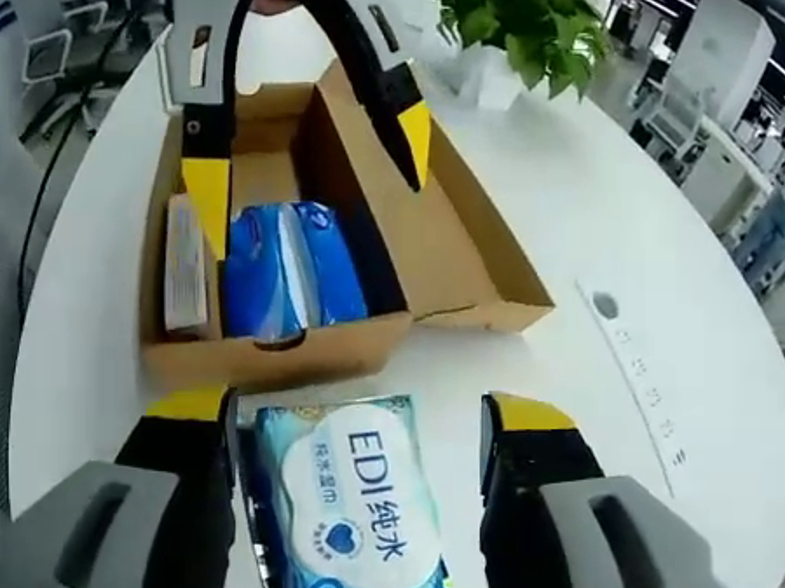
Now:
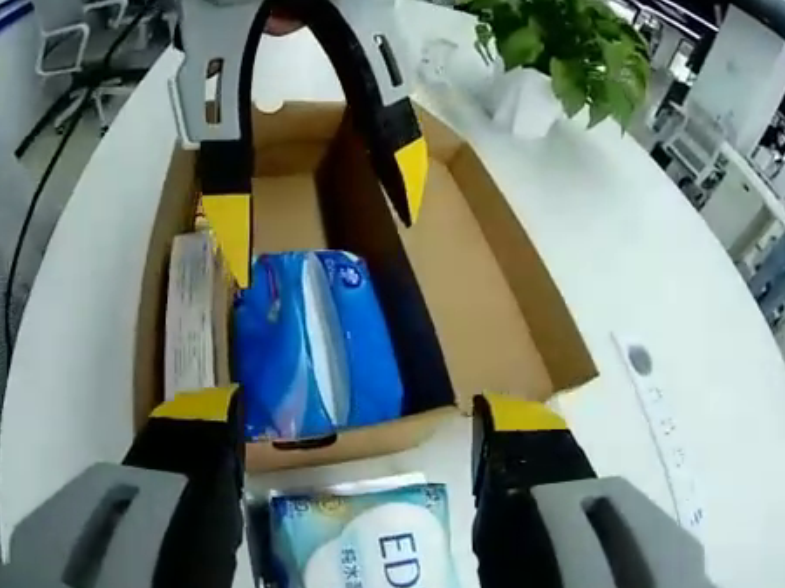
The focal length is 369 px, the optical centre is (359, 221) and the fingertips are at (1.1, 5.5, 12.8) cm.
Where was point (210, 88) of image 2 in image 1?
[196, 56]
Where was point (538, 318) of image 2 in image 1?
[491, 251]
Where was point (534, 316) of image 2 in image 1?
[487, 250]
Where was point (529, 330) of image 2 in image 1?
[482, 260]
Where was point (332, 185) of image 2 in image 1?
[305, 154]
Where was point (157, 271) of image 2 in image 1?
[156, 226]
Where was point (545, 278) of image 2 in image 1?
[497, 220]
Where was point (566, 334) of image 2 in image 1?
[518, 266]
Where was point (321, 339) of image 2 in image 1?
[295, 268]
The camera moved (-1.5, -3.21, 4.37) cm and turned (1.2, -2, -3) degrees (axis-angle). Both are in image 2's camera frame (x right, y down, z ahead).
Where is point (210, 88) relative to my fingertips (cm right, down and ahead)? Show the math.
Match in image 1: (196, 56)
Lens distortion: too large to triangulate
Depth by eye ≈ 13.7 cm
Right of the camera ≈ -6.2 cm
Down from the camera ≈ -5.6 cm
Offset = (right, down, depth) - fingertips = (-6.2, -5.6, 13.7) - (1.1, 5.5, 12.8) = (-7.3, -11.1, 0.9) cm
Between the fingers? no
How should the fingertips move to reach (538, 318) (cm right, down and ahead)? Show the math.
Match in image 1: (491, 251)
Lens distortion: too large to triangulate
Depth by eye ≈ 28.6 cm
Right of the camera ≈ 15.5 cm
Down from the camera ≈ 8.4 cm
Offset = (right, down, depth) - fingertips = (15.5, 8.4, 28.6) - (1.1, 5.5, 12.8) = (14.4, 2.9, 15.8) cm
Between the fingers? no
